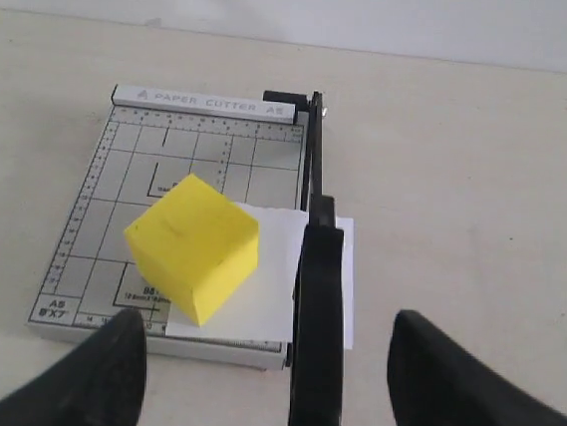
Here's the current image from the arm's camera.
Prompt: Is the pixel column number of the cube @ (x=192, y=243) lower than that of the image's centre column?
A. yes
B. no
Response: A. yes

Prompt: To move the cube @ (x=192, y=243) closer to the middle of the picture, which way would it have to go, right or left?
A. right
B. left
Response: A. right

